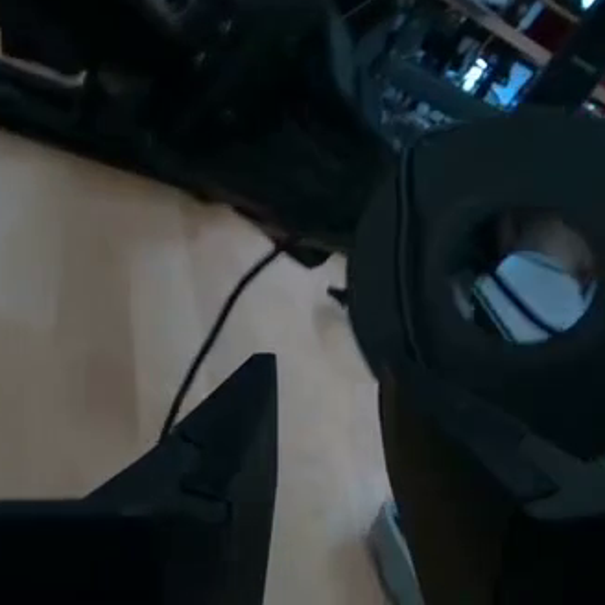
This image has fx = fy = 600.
Question: In which lateral direction, left or right, does the small round black spool-like disc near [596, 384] sit relative to the gripper? Use a full sentence.
Answer: The side of the gripper that the small round black spool-like disc is on is the right.

